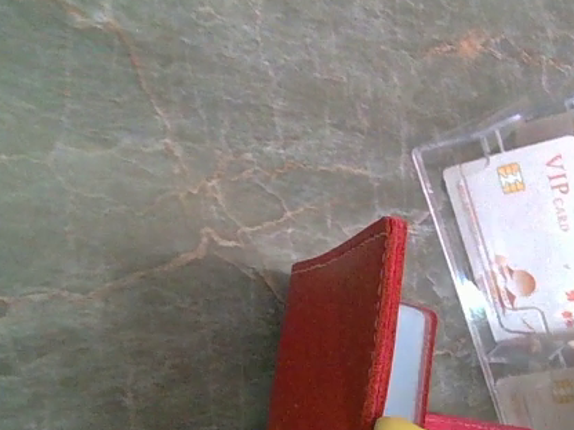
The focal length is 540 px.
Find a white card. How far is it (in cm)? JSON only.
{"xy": [523, 200], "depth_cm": 21.7}
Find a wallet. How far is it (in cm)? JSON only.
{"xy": [355, 359], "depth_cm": 10.5}
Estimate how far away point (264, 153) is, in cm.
17.7
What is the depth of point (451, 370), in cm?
23.3
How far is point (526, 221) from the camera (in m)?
0.219
